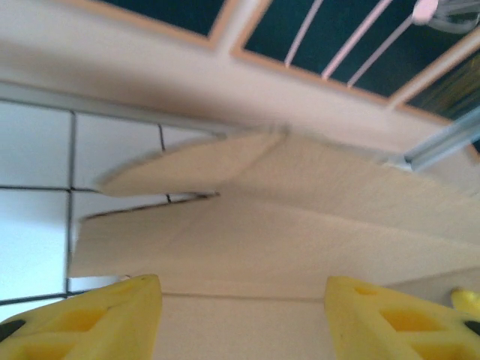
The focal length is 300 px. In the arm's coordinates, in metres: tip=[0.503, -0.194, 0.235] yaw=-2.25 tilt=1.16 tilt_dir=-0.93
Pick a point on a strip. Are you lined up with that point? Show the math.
Strip: pixel (407, 22)
Where the gripper would land if lowered straight down: (112, 356)
Offset right in the picture ≈ 0.228 m
Offset up in the picture ≈ 0.360 m
Picture right, in the arm's axes = (cos(yaw), sin(yaw)) = (cos(-2.25), sin(-2.25)) = (-0.628, -0.778)
Picture up, in the arm's axes = (-sin(yaw), cos(yaw)) = (0.778, -0.628)
Move = offset right * picture right + offset up * picture up = 0.228 * (-0.628, -0.778) + 0.360 * (0.778, -0.628) = (0.137, -0.403) m
Target = tip + move = (0.503, -0.194) + (0.137, -0.403) = (0.640, -0.597) m
Distance to move = sqrt(0.137^2 + (-0.403)^2) = 0.426 m
Lined up (within 0.02 m)? 0.426 >= 0.02, so no
